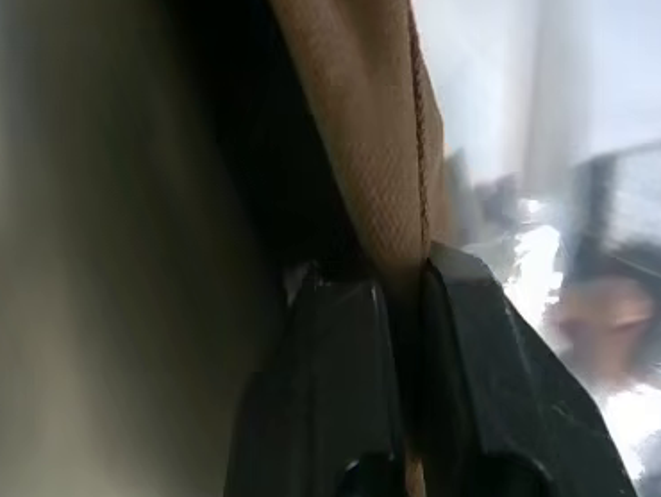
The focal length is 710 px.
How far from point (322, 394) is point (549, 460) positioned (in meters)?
0.021

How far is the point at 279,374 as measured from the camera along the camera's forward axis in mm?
70

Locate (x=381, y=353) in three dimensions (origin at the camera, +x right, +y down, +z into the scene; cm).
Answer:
(0.5, 1.1, 7.2)

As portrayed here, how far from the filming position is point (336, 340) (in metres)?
0.072

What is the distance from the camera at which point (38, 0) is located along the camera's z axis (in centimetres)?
11.2

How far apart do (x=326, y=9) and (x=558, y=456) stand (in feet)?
0.168

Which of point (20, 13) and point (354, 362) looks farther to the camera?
point (20, 13)

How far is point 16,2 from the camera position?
0.365ft

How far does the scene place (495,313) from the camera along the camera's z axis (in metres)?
0.074

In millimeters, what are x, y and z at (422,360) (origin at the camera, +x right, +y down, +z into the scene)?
(10, 13, 80)

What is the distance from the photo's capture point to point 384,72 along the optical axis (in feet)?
0.261

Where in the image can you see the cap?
(340,15)

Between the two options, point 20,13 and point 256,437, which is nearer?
point 256,437

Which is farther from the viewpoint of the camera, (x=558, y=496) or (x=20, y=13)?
(x=20, y=13)

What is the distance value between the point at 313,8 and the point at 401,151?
1.9cm

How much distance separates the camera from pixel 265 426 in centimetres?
6.6

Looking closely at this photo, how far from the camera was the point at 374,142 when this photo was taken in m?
0.079
